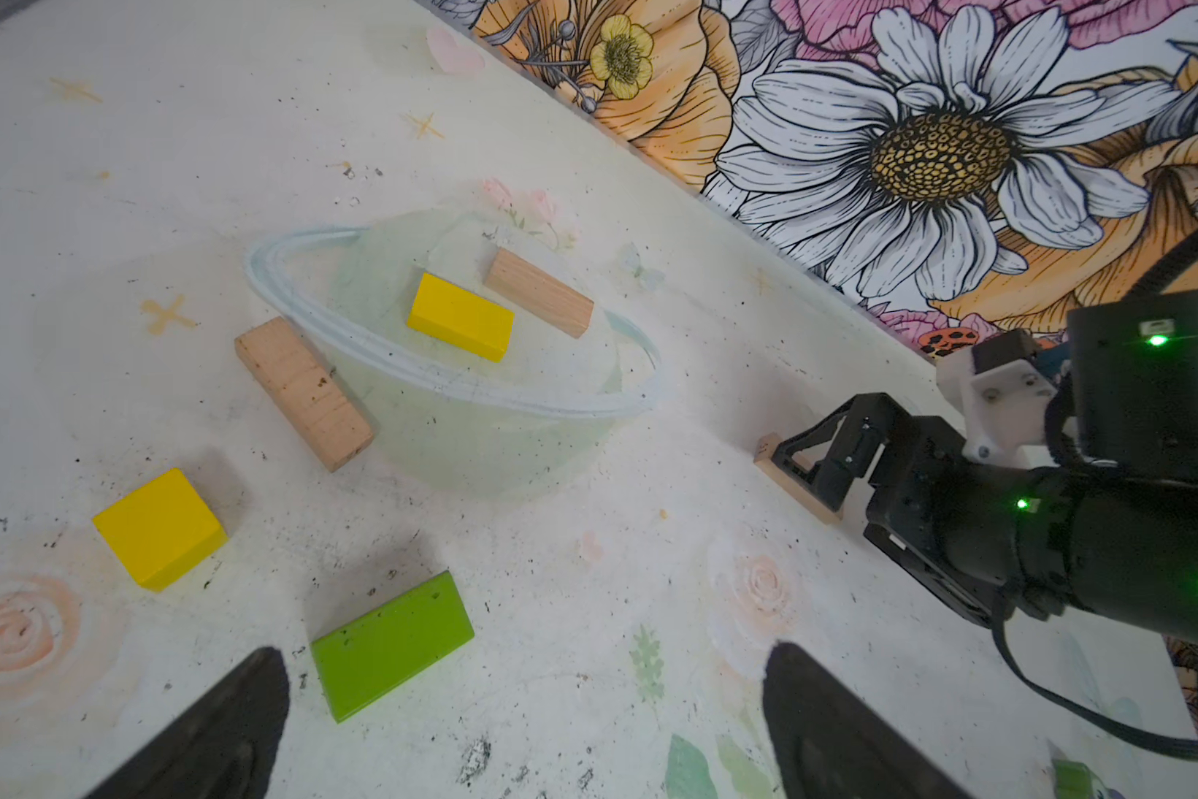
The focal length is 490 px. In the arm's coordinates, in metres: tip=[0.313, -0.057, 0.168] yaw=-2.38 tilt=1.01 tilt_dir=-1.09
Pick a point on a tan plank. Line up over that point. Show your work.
Tan plank: pixel (304, 391)
Going straight down, the gripper lands at: (394, 679)
Gap right in the image ≈ -0.055 m
Gap up in the image ≈ 0.116 m
Image right, in the arm's axes = (cos(yaw), sin(yaw)) = (cos(-2.38), sin(-2.38)) = (-0.724, -0.690)
Image up, in the arm's axes = (-sin(yaw), cos(yaw)) = (0.690, -0.724)
Move = gap right * image right + gap up * image up = -0.055 * (-0.724, -0.690) + 0.116 * (0.690, -0.724) = (0.120, -0.046) m
Goal = tip + move = (0.313, -0.057) + (0.120, -0.046) = (0.433, -0.103) m
Length of the move = sqrt(0.120^2 + (-0.046)^2) = 0.129 m
Lined up before the move (within 0.02 m)? 0.129 >= 0.02, so no
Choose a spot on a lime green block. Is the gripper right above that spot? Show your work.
Lime green block: pixel (391, 647)
Going straight down, the gripper lands at: (394, 679)
Gap right in the image ≈ -0.002 m
Gap up in the image ≈ 0.011 m
Image right, in the arm's axes = (cos(yaw), sin(yaw)) = (cos(-2.38), sin(-2.38)) = (-0.724, -0.690)
Image up, in the arm's axes = (-sin(yaw), cos(yaw)) = (0.690, -0.724)
Move = gap right * image right + gap up * image up = -0.002 * (-0.724, -0.690) + 0.011 * (0.690, -0.724) = (0.009, -0.007) m
Goal = tip + move = (0.313, -0.057) + (0.009, -0.007) = (0.322, -0.064) m
Length of the move = sqrt(0.009^2 + (-0.007)^2) = 0.011 m
Lined up (within 0.02 m)? 0.011 < 0.02, so yes
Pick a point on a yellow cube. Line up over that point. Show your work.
Yellow cube: pixel (159, 528)
Going straight down, the gripper lands at: (394, 679)
Gap right in the image ≈ -0.092 m
Gap up in the image ≈ 0.047 m
Image right, in the arm's axes = (cos(yaw), sin(yaw)) = (cos(-2.38), sin(-2.38)) = (-0.724, -0.690)
Image up, in the arm's axes = (-sin(yaw), cos(yaw)) = (0.690, -0.724)
Move = gap right * image right + gap up * image up = -0.092 * (-0.724, -0.690) + 0.047 * (0.690, -0.724) = (0.099, 0.029) m
Goal = tip + move = (0.313, -0.057) + (0.099, 0.029) = (0.412, -0.028) m
Length of the move = sqrt(0.099^2 + 0.029^2) = 0.103 m
Lined up before the move (within 0.02 m)? 0.103 >= 0.02, so no
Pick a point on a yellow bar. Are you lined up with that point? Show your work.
Yellow bar: pixel (461, 316)
Going straight down, the gripper lands at: (394, 679)
Gap right in the image ≈ 0.020 m
Gap up in the image ≈ 0.179 m
Image right, in the arm's axes = (cos(yaw), sin(yaw)) = (cos(-2.38), sin(-2.38)) = (-0.724, -0.690)
Image up, in the arm's axes = (-sin(yaw), cos(yaw)) = (0.690, -0.724)
Move = gap right * image right + gap up * image up = 0.020 * (-0.724, -0.690) + 0.179 * (0.690, -0.724) = (0.109, -0.143) m
Goal = tip + move = (0.313, -0.057) + (0.109, -0.143) = (0.422, -0.200) m
Length of the move = sqrt(0.109^2 + (-0.143)^2) = 0.180 m
Lined up (within 0.02 m)? 0.180 >= 0.02, so no
